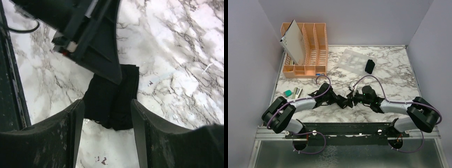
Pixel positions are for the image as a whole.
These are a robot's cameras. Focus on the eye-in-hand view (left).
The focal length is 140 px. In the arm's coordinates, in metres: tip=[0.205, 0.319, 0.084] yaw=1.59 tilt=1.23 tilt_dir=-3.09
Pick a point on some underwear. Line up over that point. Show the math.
Underwear: pixel (112, 101)
Where the gripper would land: (114, 111)
Offset right in the picture ≈ -0.002 m
Offset up in the picture ≈ 0.012 m
Picture right, in the arm's axes = (cos(yaw), sin(yaw)) = (cos(1.59), sin(1.59)) = (-0.019, 1.000)
Picture up, in the arm's axes = (-sin(yaw), cos(yaw)) = (-1.000, -0.019)
Move = offset right · picture right + offset up · picture up = -0.002 · (-0.019, 1.000) + 0.012 · (-1.000, -0.019) = (-0.012, -0.002) m
Target = tip + move = (0.205, 0.319) + (-0.012, -0.002) = (0.193, 0.317) m
Distance to move = √((-0.012)² + (-0.002)²) = 0.012 m
Lined up before moving (within 0.02 m)? 0.012 < 0.02, so yes
